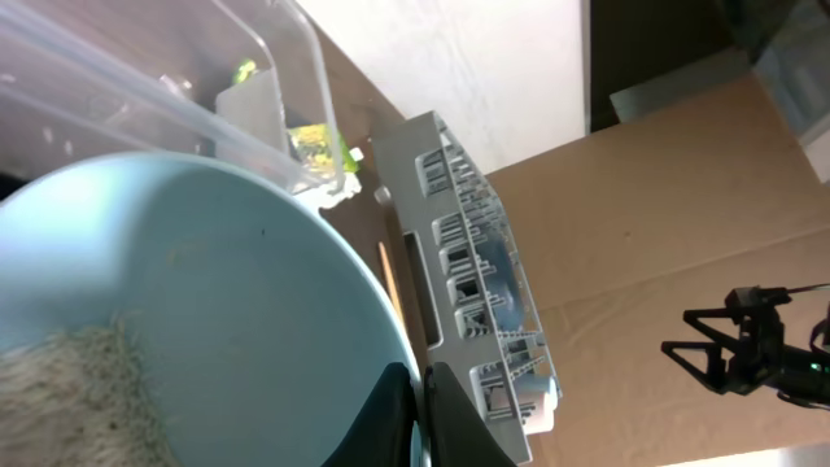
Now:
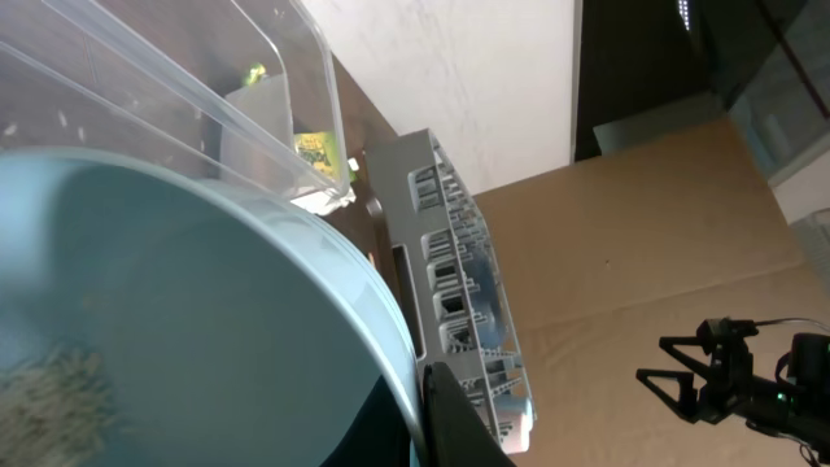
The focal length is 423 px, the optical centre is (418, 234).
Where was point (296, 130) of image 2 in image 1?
[291, 124]
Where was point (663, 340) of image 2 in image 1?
[687, 313]
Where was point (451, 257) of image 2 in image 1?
[464, 241]
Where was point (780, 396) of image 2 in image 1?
[814, 366]
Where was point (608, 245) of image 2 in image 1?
[629, 217]
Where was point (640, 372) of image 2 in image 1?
[665, 345]
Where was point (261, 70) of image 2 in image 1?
[251, 66]
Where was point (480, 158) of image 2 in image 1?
[491, 136]
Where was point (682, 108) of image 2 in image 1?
[703, 68]
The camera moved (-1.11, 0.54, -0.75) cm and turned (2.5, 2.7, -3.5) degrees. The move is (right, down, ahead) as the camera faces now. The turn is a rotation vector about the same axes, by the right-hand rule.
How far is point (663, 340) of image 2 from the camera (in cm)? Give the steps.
In image 1: (687, 313)
Lens distortion: small
With the camera's turn undone = (687, 313) rotated by (-2.5, -2.7, 3.5) degrees = (657, 345)
Shift in x = 657 − 663 = -6 px, too small to triangulate
Estimated depth ≈ 52.7 cm
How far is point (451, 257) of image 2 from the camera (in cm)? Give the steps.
In image 1: (464, 241)
Lens distortion: small
With the camera's turn undone = (464, 241) rotated by (-2.5, -2.7, 3.5) degrees = (443, 262)
Shift in x = 443 − 451 = -8 px, too small to triangulate
Estimated depth ≈ 54.4 cm
